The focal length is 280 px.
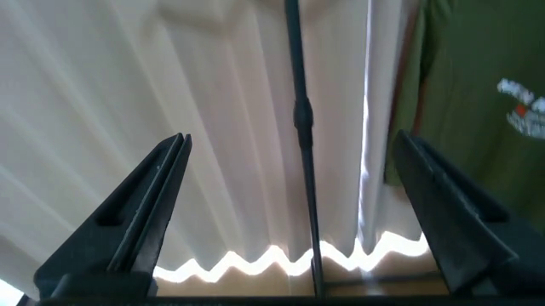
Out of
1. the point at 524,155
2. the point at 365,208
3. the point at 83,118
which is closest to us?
the point at 524,155

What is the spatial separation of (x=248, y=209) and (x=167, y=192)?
0.838 meters

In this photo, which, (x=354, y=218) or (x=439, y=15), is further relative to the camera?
(x=354, y=218)

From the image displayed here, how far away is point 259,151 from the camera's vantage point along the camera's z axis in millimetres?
782

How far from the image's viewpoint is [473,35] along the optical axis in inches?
18.68

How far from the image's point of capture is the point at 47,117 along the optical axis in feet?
2.167

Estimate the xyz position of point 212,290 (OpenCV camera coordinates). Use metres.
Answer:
(-0.237, 0.580, 1.158)

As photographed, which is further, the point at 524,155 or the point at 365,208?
the point at 365,208

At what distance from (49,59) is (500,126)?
0.899 m

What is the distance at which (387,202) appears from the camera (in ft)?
3.033

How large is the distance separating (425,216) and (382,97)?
1.796 feet

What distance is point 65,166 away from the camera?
0.764 meters

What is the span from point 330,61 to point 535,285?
22.87 inches

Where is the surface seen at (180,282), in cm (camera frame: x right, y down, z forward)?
(-38.7, 57.4, 121.1)

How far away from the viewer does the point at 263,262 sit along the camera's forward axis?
46.90 inches

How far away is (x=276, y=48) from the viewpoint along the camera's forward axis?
571 mm

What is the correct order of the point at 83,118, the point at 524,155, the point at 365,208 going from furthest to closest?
1. the point at 365,208
2. the point at 83,118
3. the point at 524,155

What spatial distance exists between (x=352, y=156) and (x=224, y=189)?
391mm

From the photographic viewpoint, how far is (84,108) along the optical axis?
2.099 ft

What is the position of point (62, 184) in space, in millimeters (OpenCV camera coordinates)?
(-610, 96, 812)

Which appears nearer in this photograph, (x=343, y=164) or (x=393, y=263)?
(x=343, y=164)

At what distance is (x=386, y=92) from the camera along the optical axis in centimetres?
61.6

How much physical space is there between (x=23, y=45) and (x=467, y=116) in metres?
0.903
